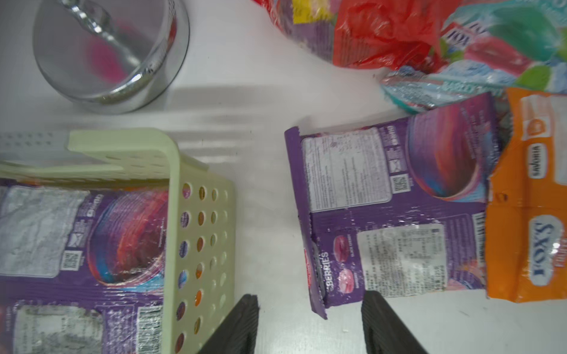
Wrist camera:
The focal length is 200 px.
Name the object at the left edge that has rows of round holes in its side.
A pale green plastic basket.
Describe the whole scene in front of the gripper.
Several colorful plastic packets lie on a white surface, including a purple one near the middle and an orange one at the right. A pale green basket with round holes stands on the left with another purple packet in it, and a shiny round metal object sits behind it. The dark tips of the gripper show at the bottom edge.
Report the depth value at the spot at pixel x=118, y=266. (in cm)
Roughly 14.7 cm
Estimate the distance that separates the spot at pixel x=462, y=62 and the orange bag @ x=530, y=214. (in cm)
Roughly 11.3 cm
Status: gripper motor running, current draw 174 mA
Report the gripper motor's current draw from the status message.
The gripper motor is drawing 174 mA.
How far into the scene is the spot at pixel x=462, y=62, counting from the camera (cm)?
Roughly 14.9 cm
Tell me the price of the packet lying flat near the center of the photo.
I can't tell its price from this photo.
